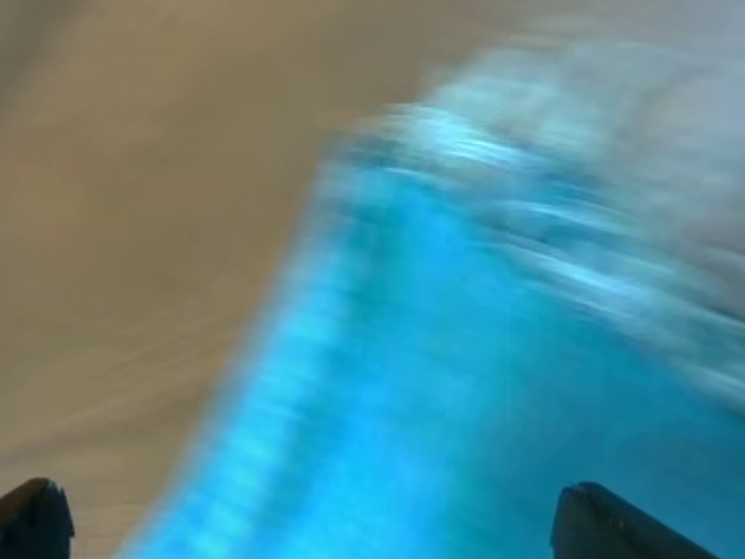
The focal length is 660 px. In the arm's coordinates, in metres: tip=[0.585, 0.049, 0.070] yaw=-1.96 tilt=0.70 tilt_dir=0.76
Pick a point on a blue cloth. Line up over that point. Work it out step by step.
Blue cloth: pixel (434, 395)
Spot straight below the gripper: (502, 388)
Error right in the picture ≈ -0.017 m
Error up in the picture ≈ -0.006 m
Picture right, in the arm's axes = (cos(yaw), sin(yaw)) = (cos(-1.96), sin(-1.96)) = (-0.379, -0.925)
Picture up, in the arm's axes = (-sin(yaw), cos(yaw)) = (0.925, -0.379)
Move = error right · picture right + error up · picture up = -0.017 · (-0.379, -0.925) + (-0.006) · (0.925, -0.379) = (0.001, 0.018) m
New position = tip + move = (0.585, 0.049) + (0.001, 0.018) = (0.586, 0.067) m
Distance to move = √(0.001² + 0.018²) = 0.018 m
Lined up before the move (within 0.02 m)? 0.018 < 0.02, so yes
